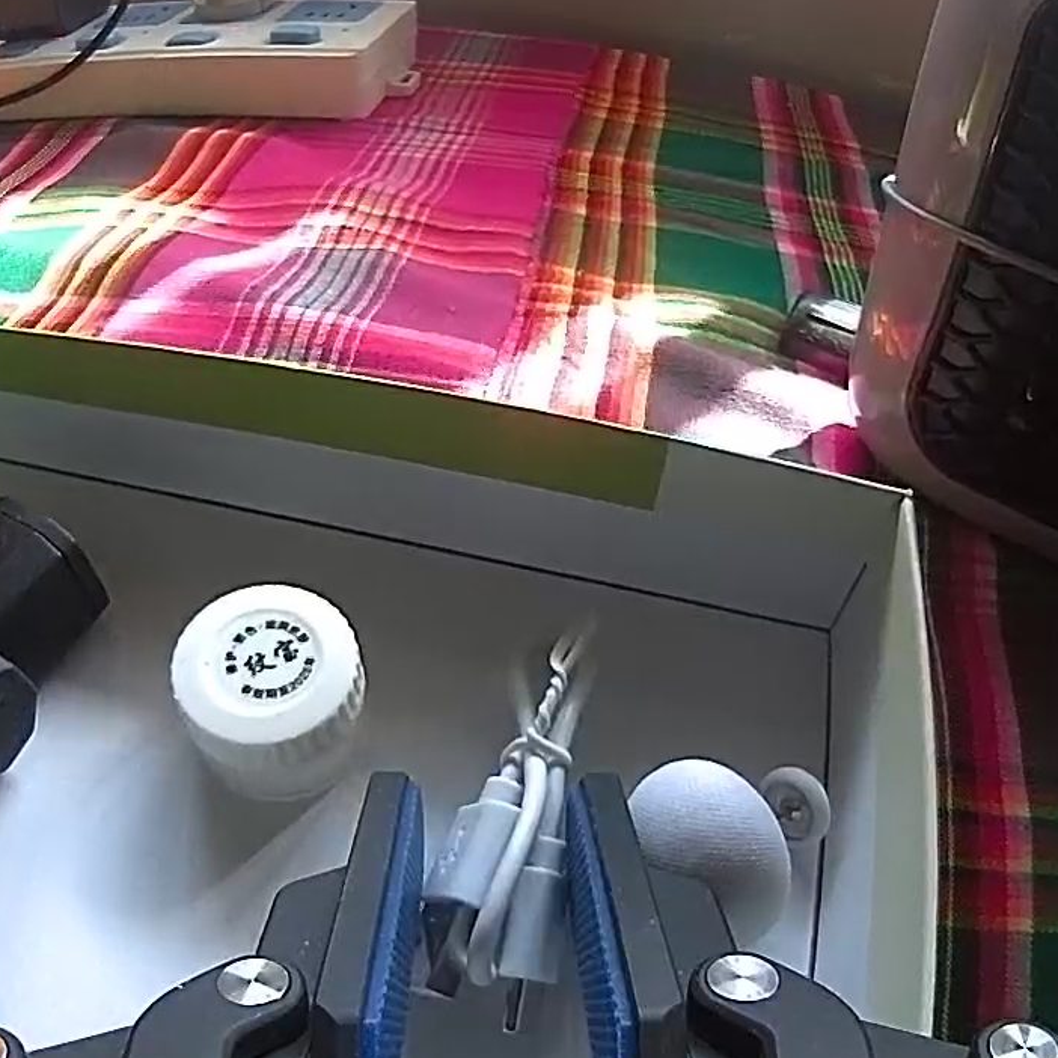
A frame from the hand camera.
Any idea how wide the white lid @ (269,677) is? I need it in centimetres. 2.6 centimetres
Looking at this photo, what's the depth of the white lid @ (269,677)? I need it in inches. 4.8 inches
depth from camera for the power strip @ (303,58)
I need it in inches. 10.7 inches
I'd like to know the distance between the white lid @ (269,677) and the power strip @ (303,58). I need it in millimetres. 240 millimetres
